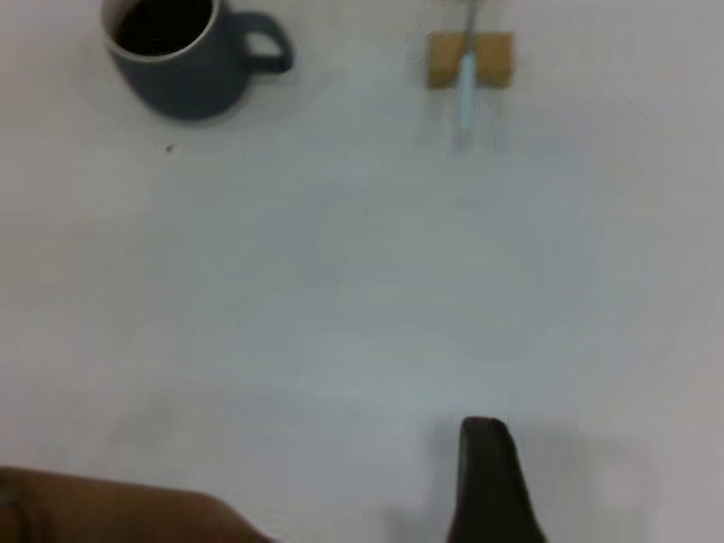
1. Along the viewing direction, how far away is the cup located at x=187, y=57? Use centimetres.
About 44.9 centimetres.
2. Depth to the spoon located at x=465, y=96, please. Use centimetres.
The depth is 47.8 centimetres.
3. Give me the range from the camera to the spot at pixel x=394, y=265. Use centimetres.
Approximately 49.0 centimetres.
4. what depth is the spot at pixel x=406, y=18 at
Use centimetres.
Close to 53.7 centimetres.
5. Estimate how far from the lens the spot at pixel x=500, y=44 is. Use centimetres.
Close to 50.1 centimetres.
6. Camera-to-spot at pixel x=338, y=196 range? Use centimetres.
It's about 50.4 centimetres away.
